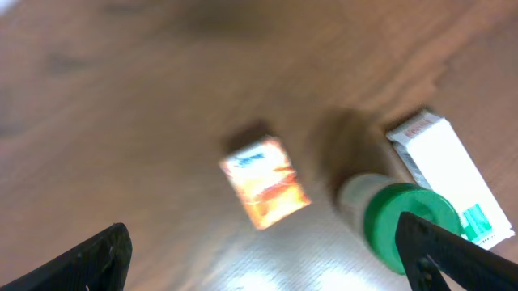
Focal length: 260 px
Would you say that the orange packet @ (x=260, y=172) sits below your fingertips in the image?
no

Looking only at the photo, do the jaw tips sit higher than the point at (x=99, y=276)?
yes

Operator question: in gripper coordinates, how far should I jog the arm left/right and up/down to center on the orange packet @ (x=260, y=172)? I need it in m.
right by 0.002 metres, down by 0.056 metres

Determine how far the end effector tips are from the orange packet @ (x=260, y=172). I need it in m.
0.154 metres

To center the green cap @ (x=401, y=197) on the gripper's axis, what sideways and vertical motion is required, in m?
right by 0.107 metres, down by 0.045 metres

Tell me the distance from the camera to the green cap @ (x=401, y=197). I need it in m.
0.192 metres

